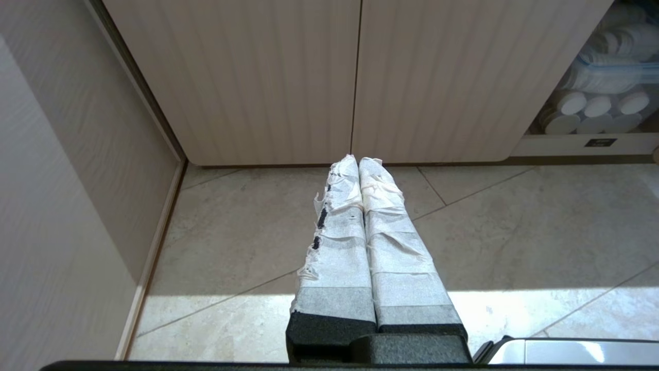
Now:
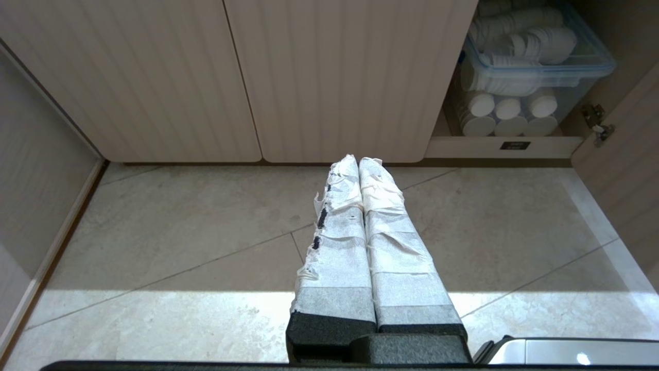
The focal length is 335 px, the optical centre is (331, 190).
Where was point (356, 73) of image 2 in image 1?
[470, 73]
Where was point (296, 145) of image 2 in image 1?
[388, 146]
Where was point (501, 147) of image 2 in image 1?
[586, 144]
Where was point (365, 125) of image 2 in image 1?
[462, 125]
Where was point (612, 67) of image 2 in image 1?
out of view
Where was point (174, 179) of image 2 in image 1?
[256, 181]
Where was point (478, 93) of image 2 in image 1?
[571, 91]
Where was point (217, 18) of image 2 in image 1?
[350, 20]
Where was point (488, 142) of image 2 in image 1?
[573, 140]
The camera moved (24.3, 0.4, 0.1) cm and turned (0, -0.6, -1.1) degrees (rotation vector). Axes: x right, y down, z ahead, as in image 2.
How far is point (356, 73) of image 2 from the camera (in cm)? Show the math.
Same point in image 1: (470, 73)
Lens distortion: small
Without the rotation = (470, 73) rotated by (0, 0.6, 1.1) degrees = (476, 75)
Disparity in x = 476 − 356 = 120 px
Pixels from centre = 476 − 331 = 145 px
Depth = (focal length × move right − pixels from centre × move ahead) ÷ disparity = (335 × 24.3 − 145 × 0.1) ÷ 120 = (8140.5 − 14.5) ÷ 120 = 8126 ÷ 120 = 67.7 cm
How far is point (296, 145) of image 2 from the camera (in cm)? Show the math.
Same point in image 1: (388, 146)
Lens distortion: small
Without the rotation = (388, 146) rotated by (0, 0.6, 1.1) degrees = (392, 147)
Disparity in x = 392 − 296 = 96 px
Pixels from centre = 392 − 331 = 61 px
Depth = (focal length × move right − pixels from centre × move ahead) ÷ disparity = (335 × 24.3 − 61 × 0.1) ÷ 96 = (8140.5 − 6.1) ÷ 96 = 8134.4 ÷ 96 = 84.7 cm
